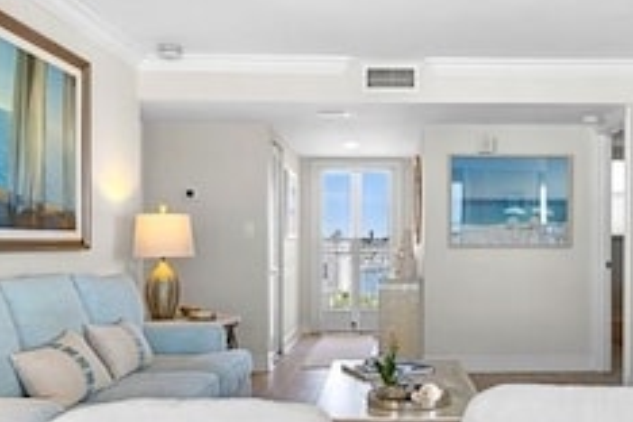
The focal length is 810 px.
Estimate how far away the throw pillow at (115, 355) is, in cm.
399.4
